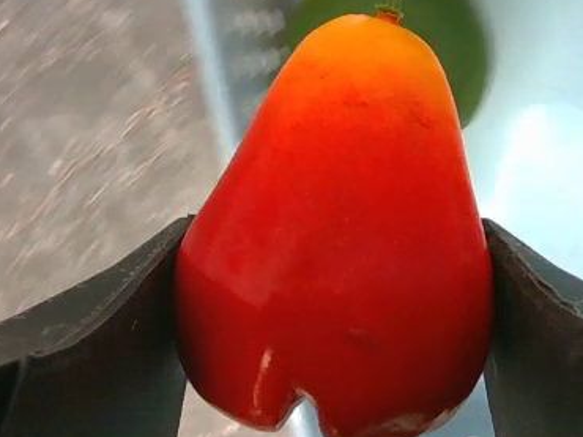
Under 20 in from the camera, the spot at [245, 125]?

yep

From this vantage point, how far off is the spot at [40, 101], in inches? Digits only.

12

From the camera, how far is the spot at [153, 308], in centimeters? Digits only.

11

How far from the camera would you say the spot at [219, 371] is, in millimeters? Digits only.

109

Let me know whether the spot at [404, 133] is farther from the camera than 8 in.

nope

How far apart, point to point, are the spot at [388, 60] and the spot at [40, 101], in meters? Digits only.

0.24

